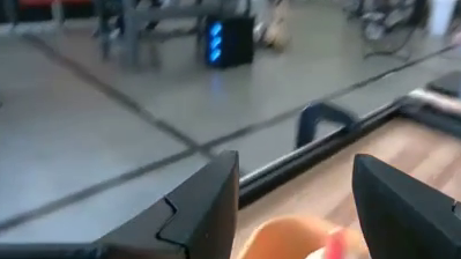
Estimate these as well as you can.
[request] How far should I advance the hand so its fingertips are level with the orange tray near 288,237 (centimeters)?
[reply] 13.7
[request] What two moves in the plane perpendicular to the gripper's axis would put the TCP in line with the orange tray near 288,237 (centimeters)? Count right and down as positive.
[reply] 0.4, 13.3
